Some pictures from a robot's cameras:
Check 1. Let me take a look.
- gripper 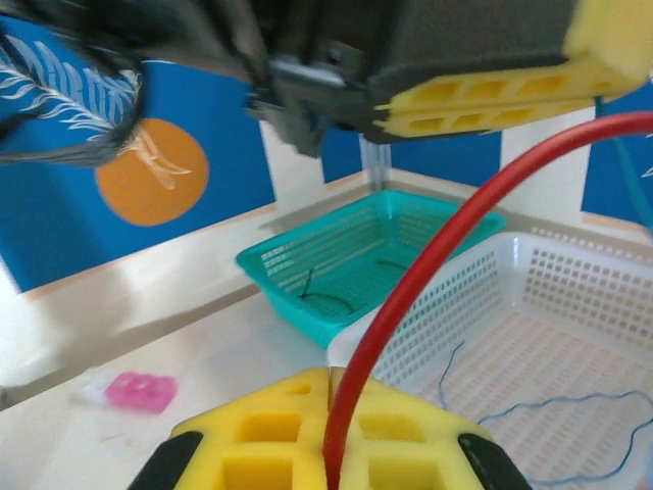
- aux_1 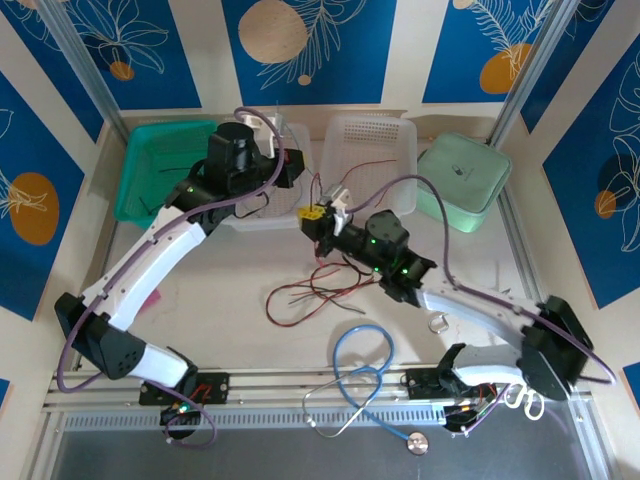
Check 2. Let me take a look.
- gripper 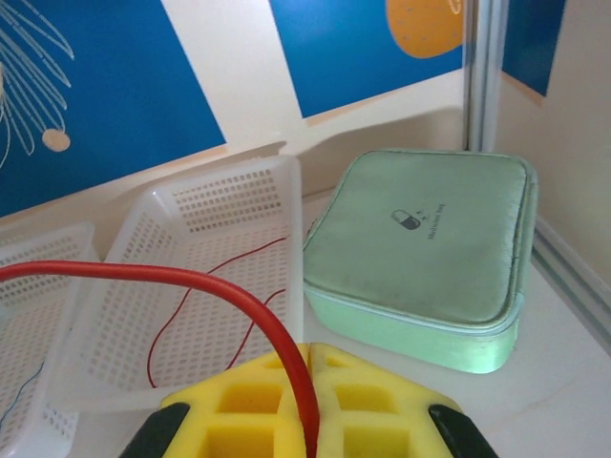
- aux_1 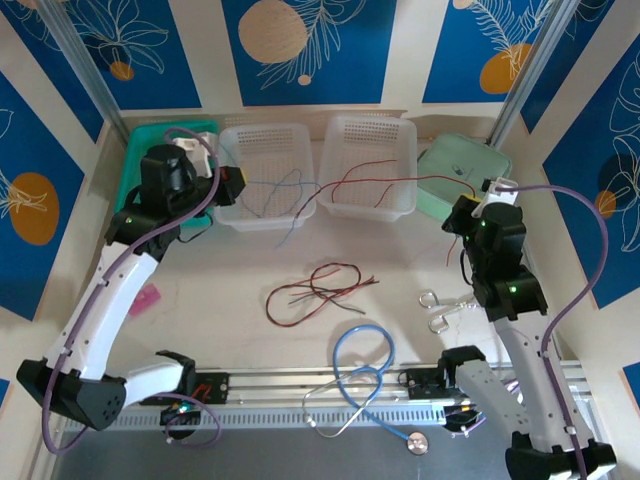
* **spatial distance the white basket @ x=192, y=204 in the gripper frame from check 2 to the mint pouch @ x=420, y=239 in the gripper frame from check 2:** 36 cm
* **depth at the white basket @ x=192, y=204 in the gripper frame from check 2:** 60 cm
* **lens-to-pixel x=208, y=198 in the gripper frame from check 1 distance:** 67 cm
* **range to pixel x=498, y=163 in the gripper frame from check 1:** 62 cm
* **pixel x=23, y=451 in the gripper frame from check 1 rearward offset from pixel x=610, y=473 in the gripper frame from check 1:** 13 cm
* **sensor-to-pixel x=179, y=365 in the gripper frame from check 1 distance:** 57 cm
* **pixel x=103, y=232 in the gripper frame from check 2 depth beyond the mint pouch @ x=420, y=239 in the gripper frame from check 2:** 25 cm
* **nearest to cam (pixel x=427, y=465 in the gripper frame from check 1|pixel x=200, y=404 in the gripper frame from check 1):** Pixel x=427, y=465 in the gripper frame from check 1
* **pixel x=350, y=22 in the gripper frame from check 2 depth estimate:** 49 cm
